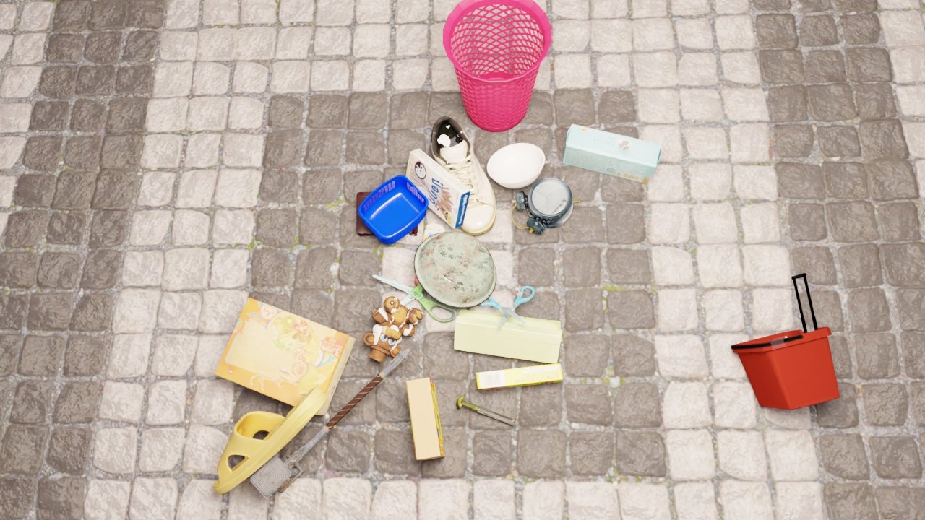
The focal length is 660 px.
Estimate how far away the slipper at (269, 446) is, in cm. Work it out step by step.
Opposite edges: (213, 488), (324, 390)
Real size across the line of sight ~ 24.0 cm
Size in the image = sqrt((324 - 213)**2 + (488 - 390)**2) = 148 px
Depth = focal length * real size / size in the image = 660 * 24.0 / 148 = 107.0 cm
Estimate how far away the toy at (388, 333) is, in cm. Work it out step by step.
Opposite edges: (400, 301), (369, 357)
Real size across the line of sight ~ 11.4 cm
Size in the image = sqrt((400 - 369)**2 + (357 - 301)**2) = 64 px
Depth = focal length * real size / size in the image = 660 * 11.4 / 64 = 117.6 cm
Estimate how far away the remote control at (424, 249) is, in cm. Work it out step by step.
Opposite edges: (436, 223), (425, 288)
Real size across the line of sight ~ 12.4 cm
Size in the image = sqrt((436 - 425)**2 + (288 - 223)**2) = 66 px
Depth = focal length * real size / size in the image = 660 * 12.4 / 66 = 124.0 cm
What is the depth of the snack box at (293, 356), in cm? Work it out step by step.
Opposite edges: (230, 335), (339, 379)
Real size across the line of sight ~ 20.5 cm
Size in the image = sqrt((339 - 230)**2 + (379 - 335)**2) = 118 px
Depth = focal length * real size / size in the image = 660 * 20.5 / 118 = 114.7 cm
